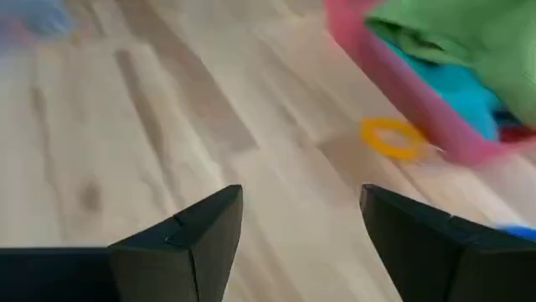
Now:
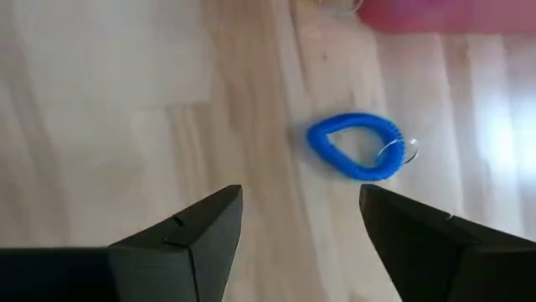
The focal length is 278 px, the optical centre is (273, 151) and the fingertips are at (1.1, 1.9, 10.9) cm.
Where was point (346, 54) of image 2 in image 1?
[458, 191]
